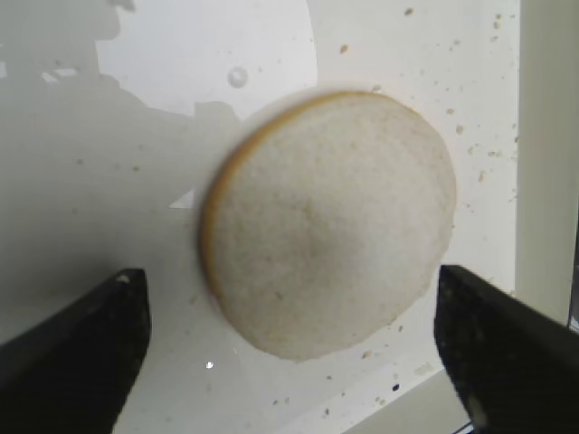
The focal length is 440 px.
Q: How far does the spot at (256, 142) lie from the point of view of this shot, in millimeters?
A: 132 mm
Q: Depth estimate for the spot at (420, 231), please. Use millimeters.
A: 164 mm
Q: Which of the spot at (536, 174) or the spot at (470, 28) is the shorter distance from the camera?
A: the spot at (470, 28)
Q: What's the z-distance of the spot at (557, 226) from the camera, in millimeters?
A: 198 mm
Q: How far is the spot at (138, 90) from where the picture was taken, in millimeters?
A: 119 mm
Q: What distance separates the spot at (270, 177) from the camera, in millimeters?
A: 134 mm
